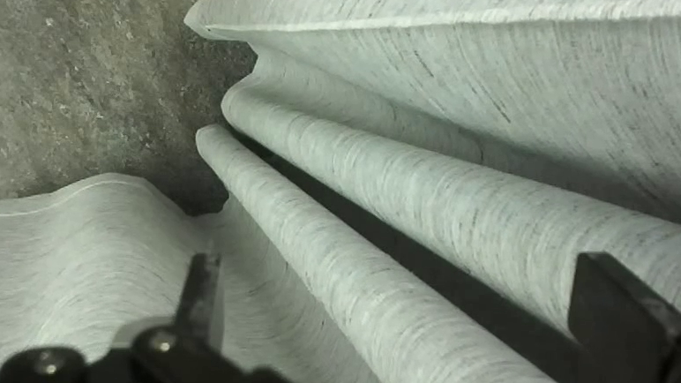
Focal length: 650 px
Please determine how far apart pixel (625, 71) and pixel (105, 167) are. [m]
1.20 meters
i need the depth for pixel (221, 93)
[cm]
134 centimeters
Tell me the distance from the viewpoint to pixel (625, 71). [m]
0.24 meters
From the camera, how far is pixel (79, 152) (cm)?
127 centimeters
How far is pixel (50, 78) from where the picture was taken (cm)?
123 centimeters
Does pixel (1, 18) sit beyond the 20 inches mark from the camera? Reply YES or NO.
YES
